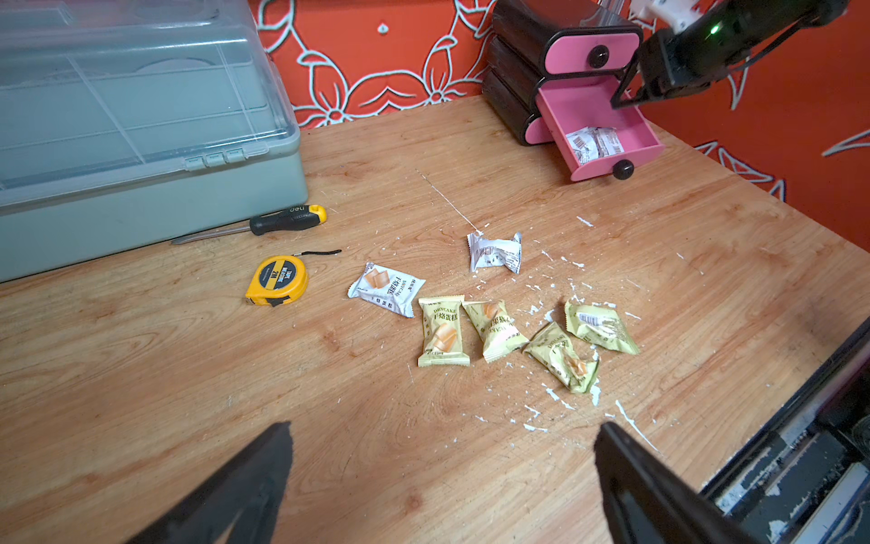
Quick one: lateral offset from the jaws to the crumpled white packet near (495, 252) in m?
Answer:
From here, 0.075 m to the right.
Say whether the flat white packet near (388, 289) is less than 0.46 m from the pincer tips. True or false?
Answer:
true
find the forward offset of the crumpled white packet near (495, 252) from the fingertips along the gripper's pointing direction
In m, please.
Answer:
Roughly 0.307 m ahead of the tips.
